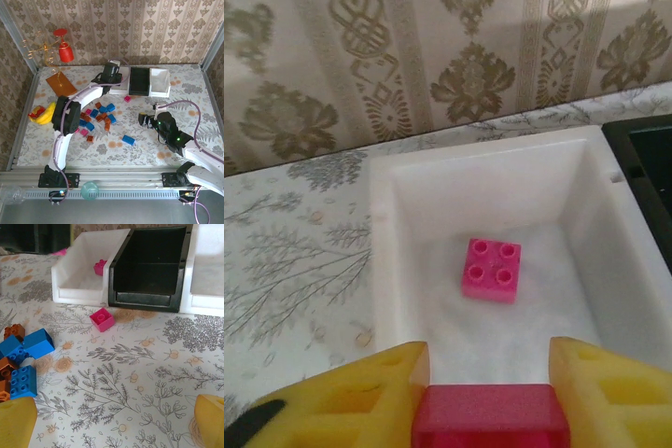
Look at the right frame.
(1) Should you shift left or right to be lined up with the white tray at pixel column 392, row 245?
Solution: left
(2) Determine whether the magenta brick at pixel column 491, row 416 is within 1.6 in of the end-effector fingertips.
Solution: yep
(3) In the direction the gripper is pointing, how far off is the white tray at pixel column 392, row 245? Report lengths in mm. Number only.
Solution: 70
